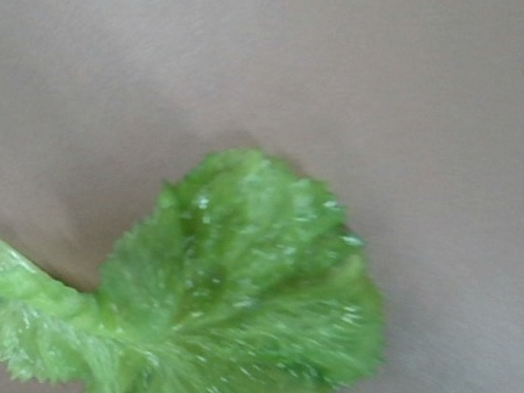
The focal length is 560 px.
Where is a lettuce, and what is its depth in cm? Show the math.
Pixel: (201, 314)
Opposite edges: (9, 375), (370, 277)
Size in the image = √((370 − 9)² + (375 − 277)²) = 374 px
Actual size ≈ 14.9 cm
Depth = focal length × actual size / size in the image = 560 × 14.9 / 374 = 22.3 cm
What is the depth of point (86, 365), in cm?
22.6
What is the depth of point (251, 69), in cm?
20.8
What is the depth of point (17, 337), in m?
0.23
